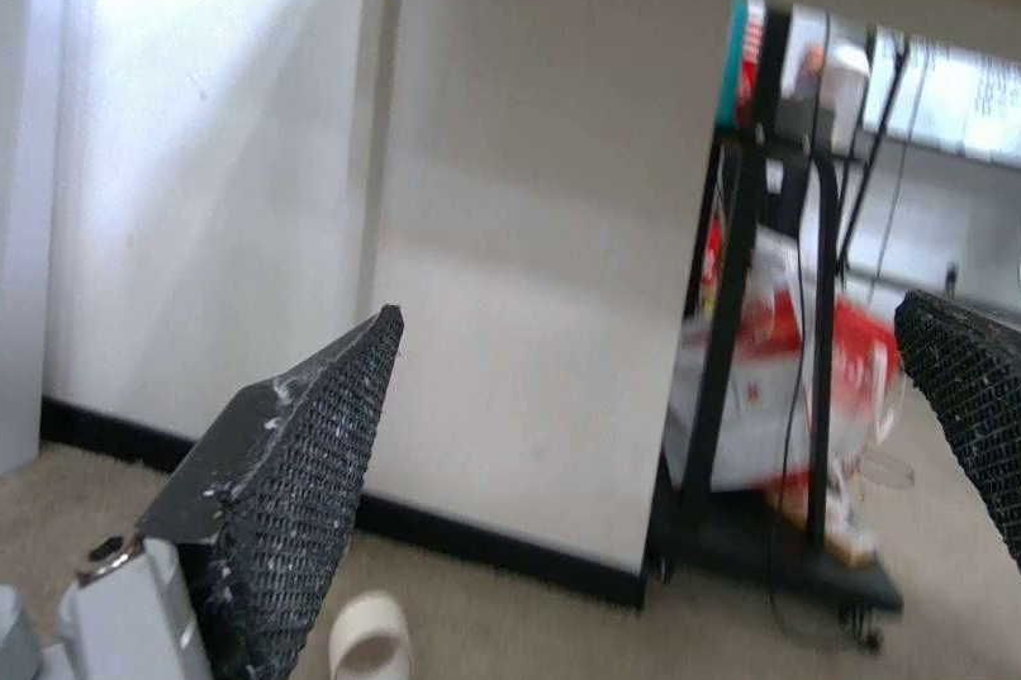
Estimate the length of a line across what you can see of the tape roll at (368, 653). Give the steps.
Actual size ≈ 7.8 cm
Edges: (330, 655), (411, 651)
Size in the image = √((411 − 330)² + (655 − 651)²) = 81 px
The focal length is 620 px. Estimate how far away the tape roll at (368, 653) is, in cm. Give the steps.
Depth = focal length × actual size / size in the image = 620 × 7.8 / 81 = 59.7 cm
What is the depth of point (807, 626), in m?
0.960
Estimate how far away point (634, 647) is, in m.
0.823
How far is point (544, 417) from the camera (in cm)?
85.9
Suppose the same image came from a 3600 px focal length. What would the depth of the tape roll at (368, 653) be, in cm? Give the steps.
Depth = focal length × actual size / size in the image = 3600 × 7.8 / 81 = 346.7 cm
